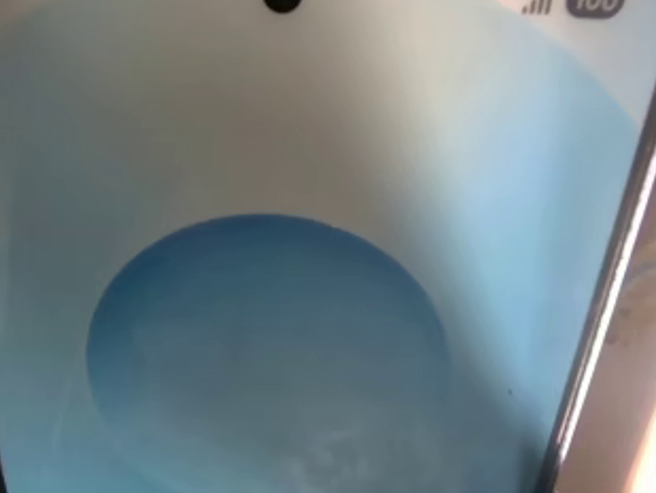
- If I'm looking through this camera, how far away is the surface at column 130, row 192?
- It's about 67 millimeters away.
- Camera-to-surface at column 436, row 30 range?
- Around 63 millimeters.
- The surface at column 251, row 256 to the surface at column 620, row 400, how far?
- The distance is about 3095 millimeters.
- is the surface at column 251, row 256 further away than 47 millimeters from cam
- yes
